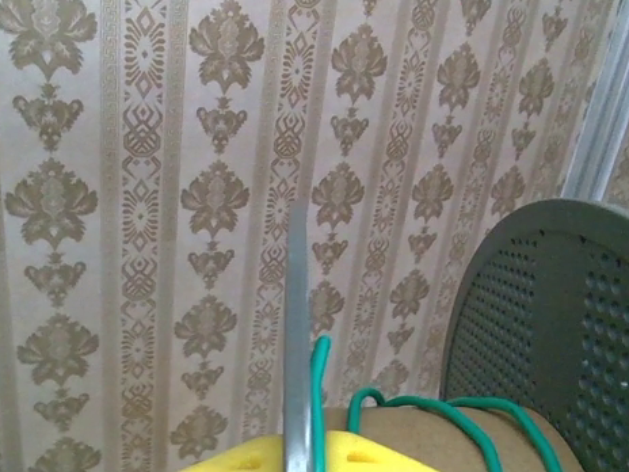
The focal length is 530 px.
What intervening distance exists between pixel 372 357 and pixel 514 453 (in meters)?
0.588

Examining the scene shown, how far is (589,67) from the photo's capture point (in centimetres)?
72.8

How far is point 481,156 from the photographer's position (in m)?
0.675

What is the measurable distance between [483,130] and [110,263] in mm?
461

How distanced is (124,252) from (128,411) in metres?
0.174

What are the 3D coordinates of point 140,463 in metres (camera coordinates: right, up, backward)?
(-0.188, -0.245, -0.547)

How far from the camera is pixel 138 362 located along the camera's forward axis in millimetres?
507

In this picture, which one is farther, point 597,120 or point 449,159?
point 597,120

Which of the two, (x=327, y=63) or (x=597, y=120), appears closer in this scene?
(x=327, y=63)

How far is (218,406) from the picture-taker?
581mm

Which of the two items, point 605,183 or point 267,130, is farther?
point 605,183

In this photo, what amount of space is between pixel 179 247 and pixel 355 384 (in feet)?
1.089

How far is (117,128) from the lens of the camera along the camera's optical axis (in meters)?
0.425

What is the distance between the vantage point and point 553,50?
0.679m

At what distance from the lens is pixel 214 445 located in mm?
597

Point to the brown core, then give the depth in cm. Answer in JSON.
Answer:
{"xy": [472, 450], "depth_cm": 11.6}

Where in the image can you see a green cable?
[452,408]

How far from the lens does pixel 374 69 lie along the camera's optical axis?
0.543 metres

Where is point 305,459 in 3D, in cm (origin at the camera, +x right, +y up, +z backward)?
(-0.1, -2.8, -6.4)
